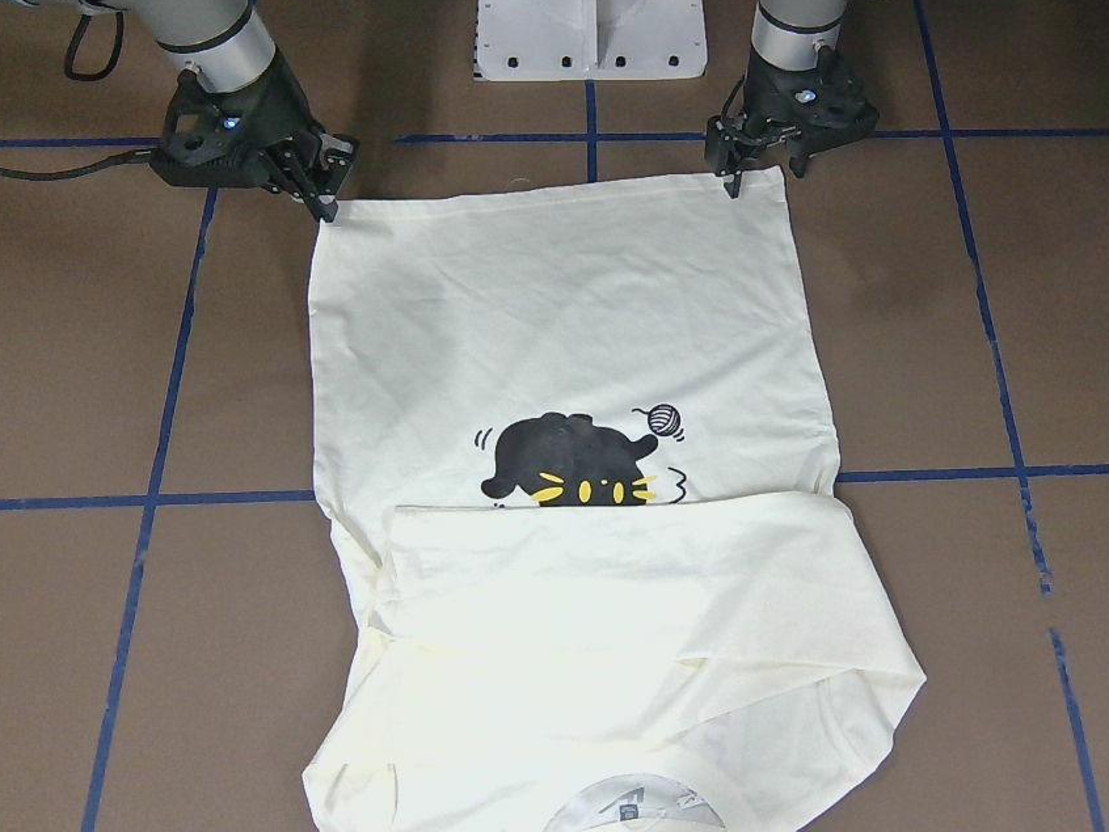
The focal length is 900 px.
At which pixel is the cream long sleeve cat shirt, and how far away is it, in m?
(606, 566), 0.798 m
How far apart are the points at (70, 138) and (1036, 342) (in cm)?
103.9
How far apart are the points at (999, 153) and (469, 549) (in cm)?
71.5
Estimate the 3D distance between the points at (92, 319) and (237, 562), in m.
0.301
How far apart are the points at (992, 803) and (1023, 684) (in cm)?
10.1
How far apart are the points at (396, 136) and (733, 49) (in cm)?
40.1
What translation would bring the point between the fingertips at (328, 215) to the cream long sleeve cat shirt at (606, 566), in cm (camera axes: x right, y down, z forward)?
27.1, 32.2, -7.0
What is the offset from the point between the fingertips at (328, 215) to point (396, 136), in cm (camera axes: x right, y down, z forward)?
3.1, -10.6, 12.0
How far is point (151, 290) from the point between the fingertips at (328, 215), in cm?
19.9
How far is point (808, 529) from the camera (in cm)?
79.6
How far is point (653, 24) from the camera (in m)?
1.059
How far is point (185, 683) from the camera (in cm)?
75.2
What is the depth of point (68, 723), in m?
0.727
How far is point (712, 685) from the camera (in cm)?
75.2
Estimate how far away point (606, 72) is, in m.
1.027
